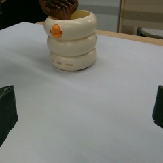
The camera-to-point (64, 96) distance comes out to 242 mm.
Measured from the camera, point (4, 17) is 864 mm away.
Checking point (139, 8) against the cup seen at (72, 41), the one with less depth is the cup seen at (72, 41).
